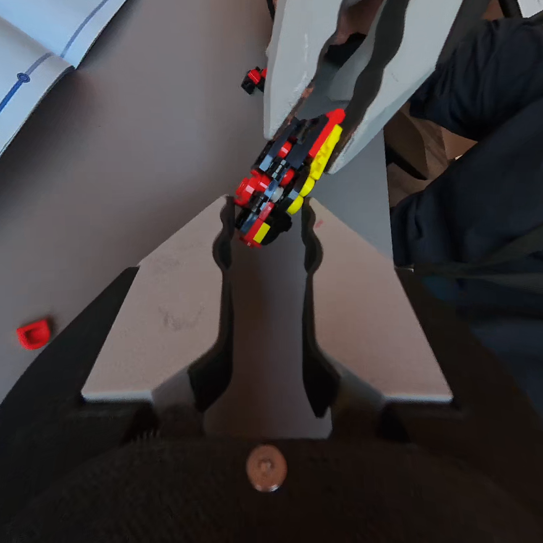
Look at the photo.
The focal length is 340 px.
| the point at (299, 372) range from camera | 18.2 centimetres |
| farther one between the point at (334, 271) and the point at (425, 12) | The point at (425, 12) |
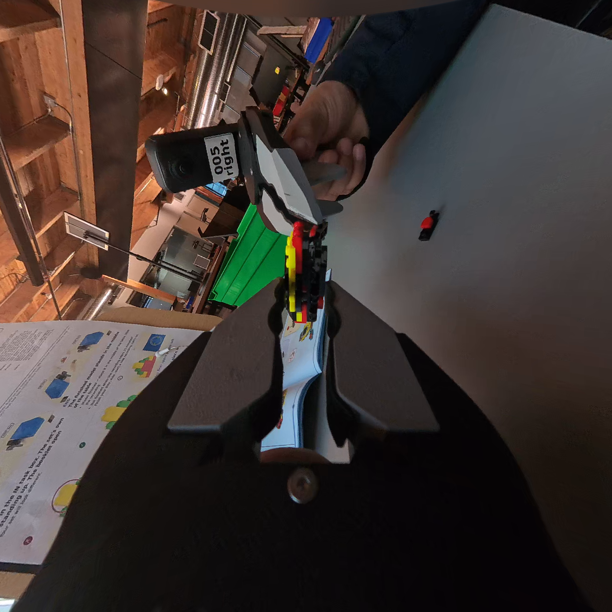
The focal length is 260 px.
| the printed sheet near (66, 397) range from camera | 34.9 centimetres |
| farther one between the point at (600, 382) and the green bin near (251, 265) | The green bin near (251, 265) |
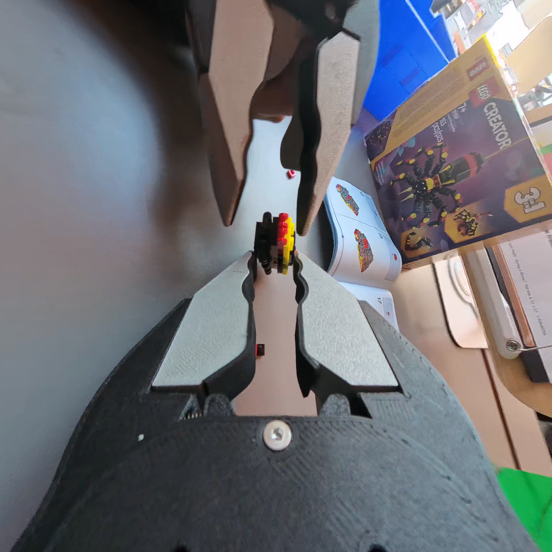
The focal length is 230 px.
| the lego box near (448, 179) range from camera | 25.0 centimetres |
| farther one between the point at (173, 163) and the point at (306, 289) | The point at (173, 163) |
